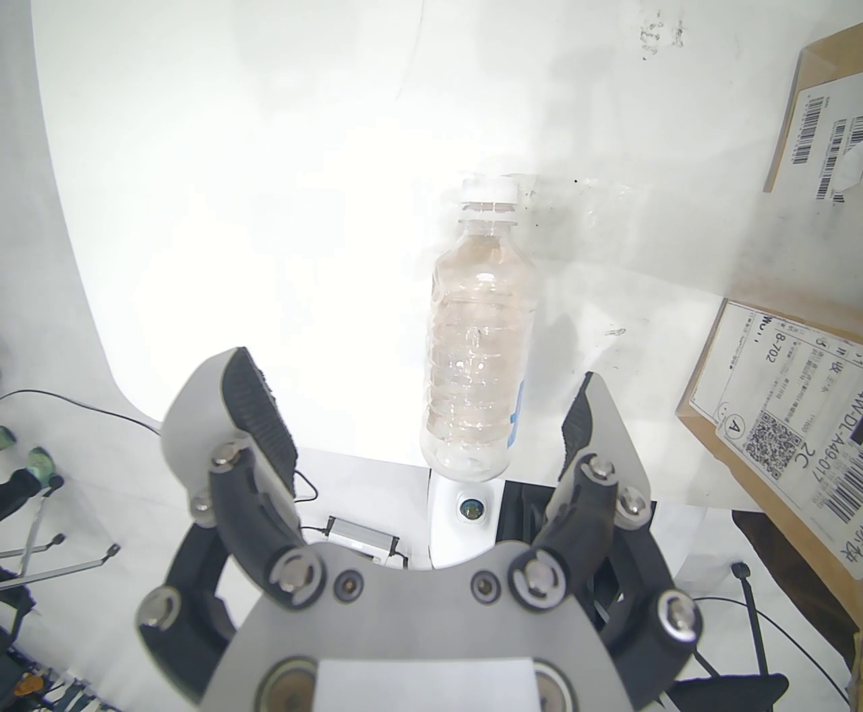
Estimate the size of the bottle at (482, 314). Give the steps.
Real span ≈ 17.6 cm
Edge pixels: (467, 480), (495, 178)
Span in the image = √((495 − 467)² + (480 − 178)²) = 303 px
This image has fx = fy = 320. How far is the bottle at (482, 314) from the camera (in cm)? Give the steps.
Depth = focal length × real span ÷ span in the image = 320 × 17.6 ÷ 303 = 18.6 cm
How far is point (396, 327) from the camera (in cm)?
23.9
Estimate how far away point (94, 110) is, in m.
0.199
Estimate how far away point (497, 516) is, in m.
0.641
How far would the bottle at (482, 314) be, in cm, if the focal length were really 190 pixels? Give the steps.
Depth = focal length × real span ÷ span in the image = 190 × 17.6 ÷ 303 = 11.0 cm
